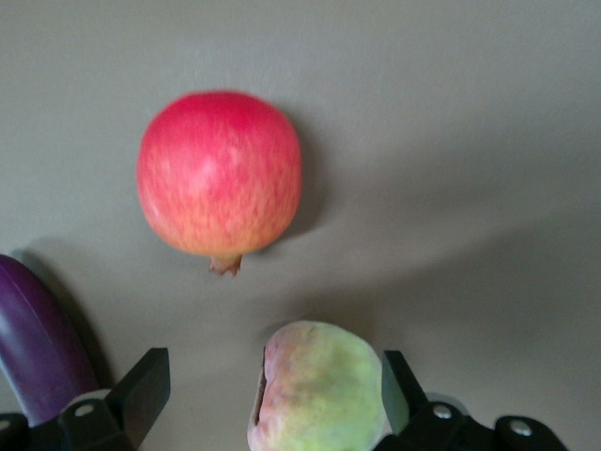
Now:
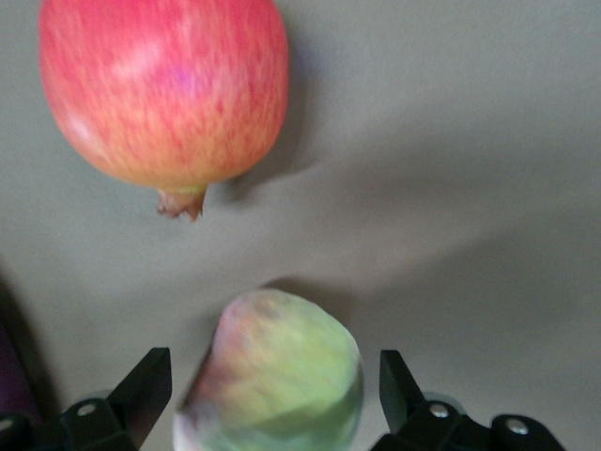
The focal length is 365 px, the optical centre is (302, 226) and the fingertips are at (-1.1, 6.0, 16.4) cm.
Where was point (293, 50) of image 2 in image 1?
[305, 140]
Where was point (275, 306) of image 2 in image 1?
[306, 334]
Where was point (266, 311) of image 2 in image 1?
[300, 339]
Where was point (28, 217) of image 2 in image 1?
[106, 266]
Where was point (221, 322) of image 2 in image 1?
[268, 353]
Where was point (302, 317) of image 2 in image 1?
[328, 338]
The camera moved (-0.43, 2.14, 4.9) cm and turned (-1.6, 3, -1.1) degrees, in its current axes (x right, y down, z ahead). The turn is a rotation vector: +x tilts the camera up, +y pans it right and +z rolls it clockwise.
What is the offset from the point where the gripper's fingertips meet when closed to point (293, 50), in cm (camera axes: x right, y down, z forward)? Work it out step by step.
Match in image 1: (305, 140)
Lens distortion: small
Corrected for the turn = (305, 140) rotated by (1.6, -3, 1.1) degrees = (288, 129)
Disparity in y = 129 − 50 = 79 px
Pixels from centre = 129 − 226 = -97 px
Depth = (focal length × move down − pixels from centre × move ahead) ÷ disparity = (365 × 2.14 − (-97) × 4.9) ÷ 79 = (781.1 − (-475.3)) ÷ 79 = 1256.4 ÷ 79 = 15.9 cm
Right of the camera = (x − centre x) × depth ÷ focal length = (293 − 302) × 15.9 ÷ 365 = -0.4 cm
Down from the camera = (y − centre y) × depth ÷ focal length = (50 − 226) × 15.9 ÷ 365 = -7.7 cm
From the fingertips = (right, down, depth) − fingertips = (-0.4, -7.7, 15.9) − (-1.1, 6.0, 16.4) = (0.7, -13.7, -0.5) cm
If I closed now, would that point be between the fingertips? no
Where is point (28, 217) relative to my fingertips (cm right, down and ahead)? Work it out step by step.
Match in image 1: (106, 266)
Lens distortion: small
Corrected for the turn = (106, 266) rotated by (1.6, -3, 1.1) degrees = (81, 253)
Disparity in x = 81 − 28 = 53 px
Pixels from centre = 81 − 302 = -221 px
Depth = (focal length × move right − pixels from centre × move ahead) ÷ disparity = (365 × (-0.43) − (-221) × 4.9) ÷ 53 = (-156.95 − (-1082.9)) ÷ 53 = 925.95 ÷ 53 = 17.5 cm
Right of the camera ≈ -13.4 cm
Down from the camera ≈ -0.5 cm
From the fingertips = (right, down, depth) − fingertips = (-13.4, -0.5, 17.5) − (-1.1, 6.0, 16.4) = (-12.3, -6.5, 1.1) cm
If I closed now, would that point be between the fingertips? no
